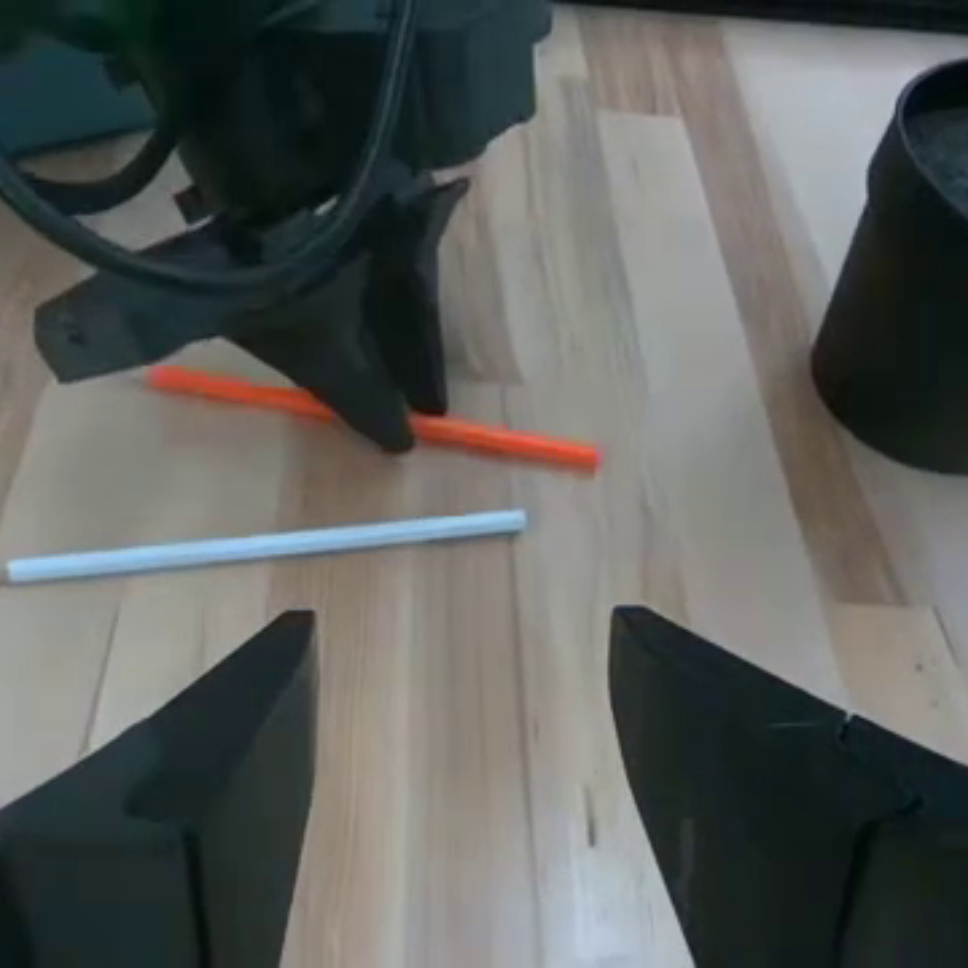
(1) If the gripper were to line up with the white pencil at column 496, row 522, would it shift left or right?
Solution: right
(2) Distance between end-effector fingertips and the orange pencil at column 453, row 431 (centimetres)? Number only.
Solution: 20.1
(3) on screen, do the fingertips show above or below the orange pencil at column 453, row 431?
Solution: below
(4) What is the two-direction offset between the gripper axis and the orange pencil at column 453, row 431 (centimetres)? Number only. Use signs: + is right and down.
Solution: [1.4, 3.3]
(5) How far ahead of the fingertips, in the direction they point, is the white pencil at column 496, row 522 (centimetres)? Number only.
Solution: 16.8
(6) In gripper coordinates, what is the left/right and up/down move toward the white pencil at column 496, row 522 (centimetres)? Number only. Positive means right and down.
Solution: [2.7, 5.5]
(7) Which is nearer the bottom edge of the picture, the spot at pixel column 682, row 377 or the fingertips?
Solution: the fingertips
